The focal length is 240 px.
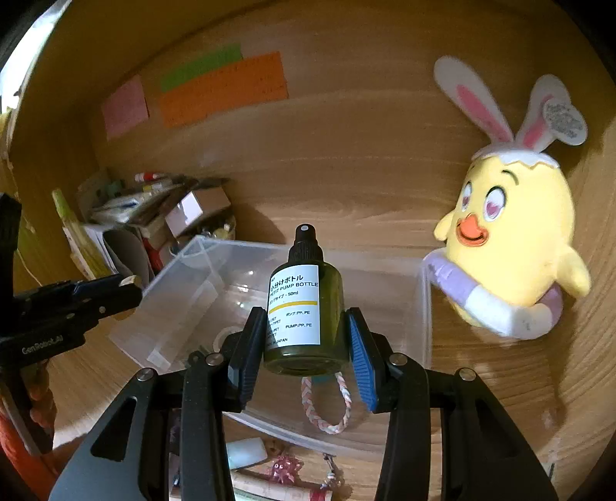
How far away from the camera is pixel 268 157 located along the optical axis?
0.952 feet

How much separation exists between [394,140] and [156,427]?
303mm

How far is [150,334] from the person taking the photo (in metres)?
0.202

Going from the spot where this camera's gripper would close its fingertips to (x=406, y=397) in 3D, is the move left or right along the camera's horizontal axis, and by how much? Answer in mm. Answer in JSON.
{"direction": "right", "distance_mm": 30}

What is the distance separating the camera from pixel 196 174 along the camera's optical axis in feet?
1.083

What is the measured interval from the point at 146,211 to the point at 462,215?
0.377 metres

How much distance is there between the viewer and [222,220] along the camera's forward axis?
32.8cm

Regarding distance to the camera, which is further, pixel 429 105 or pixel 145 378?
pixel 429 105

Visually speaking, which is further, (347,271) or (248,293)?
(248,293)

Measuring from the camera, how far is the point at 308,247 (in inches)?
5.29

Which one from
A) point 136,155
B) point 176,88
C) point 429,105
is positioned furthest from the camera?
point 136,155

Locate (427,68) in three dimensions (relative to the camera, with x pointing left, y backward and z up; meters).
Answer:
(-0.132, -0.168, 0.200)

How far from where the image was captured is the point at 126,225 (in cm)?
24.3

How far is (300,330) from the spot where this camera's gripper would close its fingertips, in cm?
3.4

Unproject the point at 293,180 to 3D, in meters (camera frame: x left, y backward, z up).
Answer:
(0.014, -0.304, 0.099)

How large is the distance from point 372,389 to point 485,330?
8.47 inches

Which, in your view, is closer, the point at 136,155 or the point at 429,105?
the point at 429,105

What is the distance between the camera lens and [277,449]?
144 mm

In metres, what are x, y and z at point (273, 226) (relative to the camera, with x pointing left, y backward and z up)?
(0.045, -0.355, 0.045)

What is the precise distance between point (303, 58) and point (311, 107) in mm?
64

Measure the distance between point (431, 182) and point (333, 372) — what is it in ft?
0.823

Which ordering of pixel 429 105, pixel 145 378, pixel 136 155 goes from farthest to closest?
pixel 136 155 > pixel 429 105 > pixel 145 378

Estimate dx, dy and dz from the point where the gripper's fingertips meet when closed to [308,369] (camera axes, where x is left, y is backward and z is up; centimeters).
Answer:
(-0.1, 2.9, -1.6)

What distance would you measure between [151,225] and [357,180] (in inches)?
11.38

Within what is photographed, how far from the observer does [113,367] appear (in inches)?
8.28

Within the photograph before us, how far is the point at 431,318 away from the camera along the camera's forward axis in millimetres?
145

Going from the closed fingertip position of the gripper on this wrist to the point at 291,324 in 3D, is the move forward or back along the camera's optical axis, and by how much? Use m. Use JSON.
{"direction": "back", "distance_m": 0.031}
